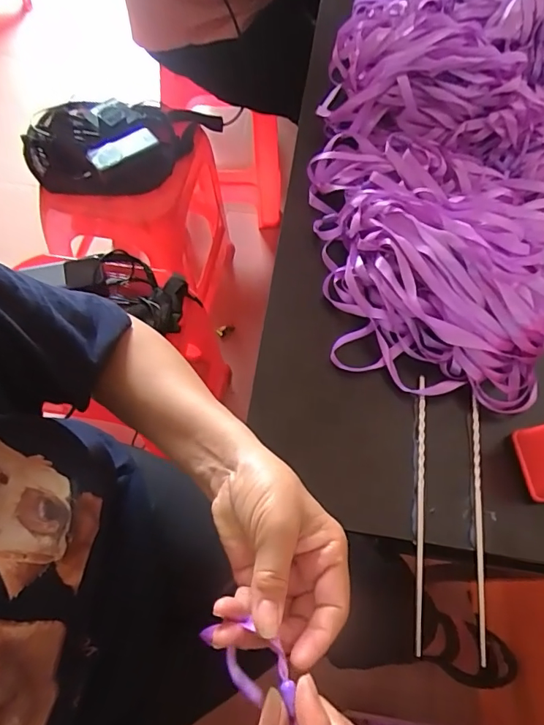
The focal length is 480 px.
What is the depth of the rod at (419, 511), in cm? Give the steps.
Edges: (421, 395), (419, 658)
Actual size ≈ 21.8 cm
Apparent size = sqrt((421 - 419)^2 + (658 - 395)^2) = 263 px
Distance = focal length * actual size / apparent size = 480 * 21.8 / 263 = 39.8 cm
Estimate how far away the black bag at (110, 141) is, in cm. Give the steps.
Edges: (26, 131), (223, 131)
Actual size ≈ 39.6 cm
Apparent size = 223 - 26 = 197 px
Distance = focal length * actual size / apparent size = 480 * 39.6 / 197 = 96.5 cm
